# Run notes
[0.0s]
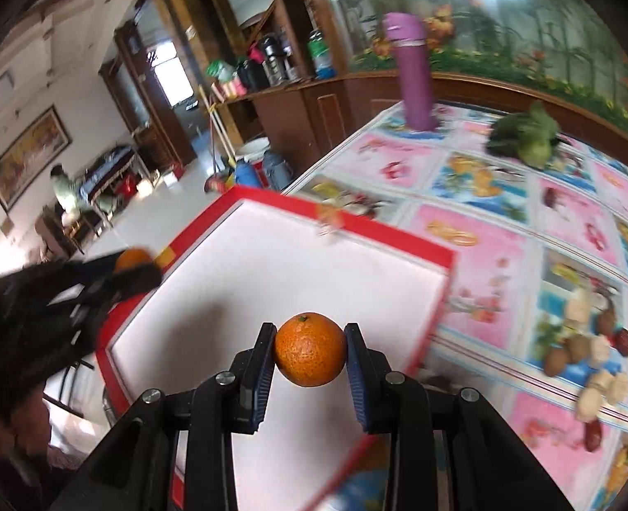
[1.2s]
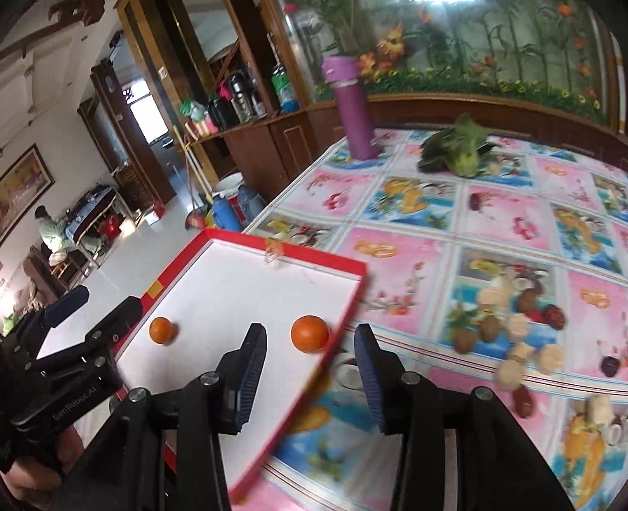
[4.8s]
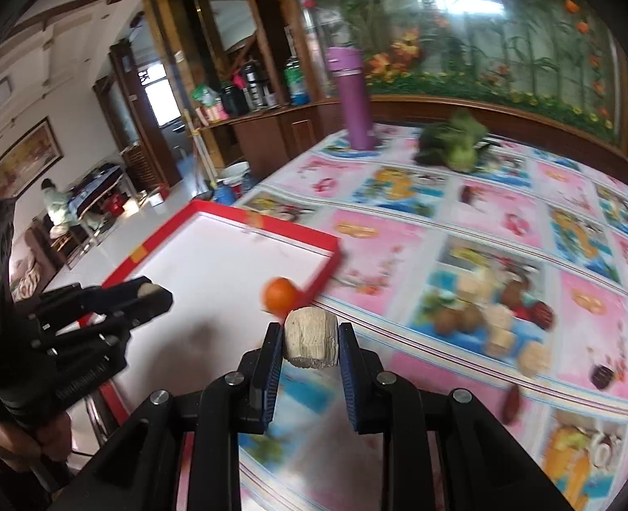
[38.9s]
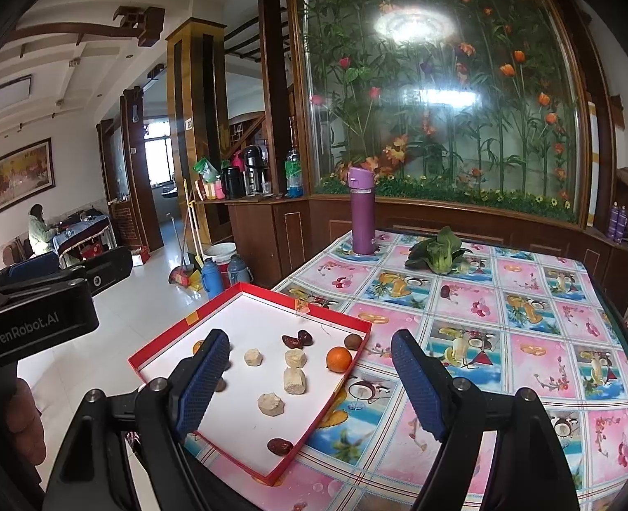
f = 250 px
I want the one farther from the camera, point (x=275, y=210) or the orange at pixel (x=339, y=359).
Probably point (x=275, y=210).
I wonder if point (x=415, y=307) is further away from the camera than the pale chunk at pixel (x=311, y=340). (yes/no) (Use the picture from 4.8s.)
Yes.
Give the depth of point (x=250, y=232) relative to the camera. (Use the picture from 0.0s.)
27.2 centimetres or so.
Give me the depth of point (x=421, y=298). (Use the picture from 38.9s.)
Depth: 44.8 centimetres.
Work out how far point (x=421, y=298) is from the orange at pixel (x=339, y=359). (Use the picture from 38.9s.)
Close to 23.7 centimetres.
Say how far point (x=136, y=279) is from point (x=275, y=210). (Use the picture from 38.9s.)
Around 195.7 centimetres.
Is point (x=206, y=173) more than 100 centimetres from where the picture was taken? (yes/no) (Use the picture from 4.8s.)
Yes.
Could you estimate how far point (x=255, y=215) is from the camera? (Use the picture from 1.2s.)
Somewhere near 167.6 centimetres.
